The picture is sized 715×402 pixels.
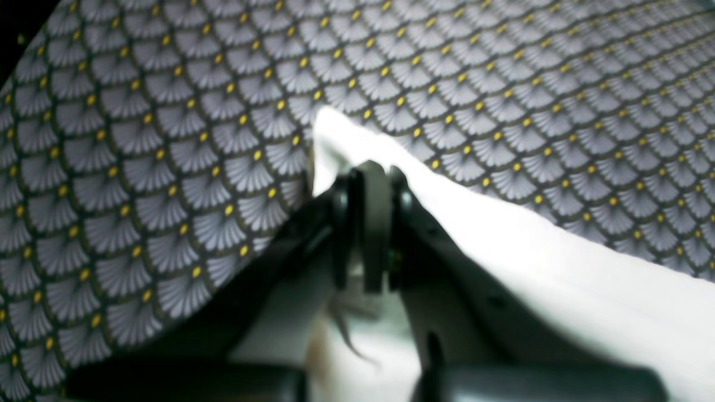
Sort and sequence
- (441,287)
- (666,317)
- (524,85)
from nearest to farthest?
(441,287)
(666,317)
(524,85)

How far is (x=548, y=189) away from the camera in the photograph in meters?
0.217

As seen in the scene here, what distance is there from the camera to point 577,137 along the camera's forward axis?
9.17 inches

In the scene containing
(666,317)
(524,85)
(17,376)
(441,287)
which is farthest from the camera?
(524,85)

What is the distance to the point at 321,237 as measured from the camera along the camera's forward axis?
85 mm

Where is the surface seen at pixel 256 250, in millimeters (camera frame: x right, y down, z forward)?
(-66, 29, 188)

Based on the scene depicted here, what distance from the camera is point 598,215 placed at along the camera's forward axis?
8.48 inches

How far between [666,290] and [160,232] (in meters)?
0.325

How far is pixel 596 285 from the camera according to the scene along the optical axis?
194mm

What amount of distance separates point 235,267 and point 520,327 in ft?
0.551

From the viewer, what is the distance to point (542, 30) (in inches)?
10.29

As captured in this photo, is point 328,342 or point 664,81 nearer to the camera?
point 328,342

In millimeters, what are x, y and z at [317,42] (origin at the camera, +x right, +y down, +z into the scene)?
(-36, -125, 234)

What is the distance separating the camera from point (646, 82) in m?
0.258

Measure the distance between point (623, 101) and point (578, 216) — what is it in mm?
119

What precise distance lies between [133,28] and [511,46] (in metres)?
0.297

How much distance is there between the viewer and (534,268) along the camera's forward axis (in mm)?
193

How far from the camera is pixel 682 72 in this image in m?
0.265

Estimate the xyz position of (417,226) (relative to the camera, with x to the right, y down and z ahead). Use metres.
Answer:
(0.016, 0.007, 0.088)

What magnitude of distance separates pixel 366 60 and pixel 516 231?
0.548 ft

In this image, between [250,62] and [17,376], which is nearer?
[17,376]

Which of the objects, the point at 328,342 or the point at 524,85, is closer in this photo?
the point at 328,342

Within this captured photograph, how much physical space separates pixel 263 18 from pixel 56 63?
0.149 metres
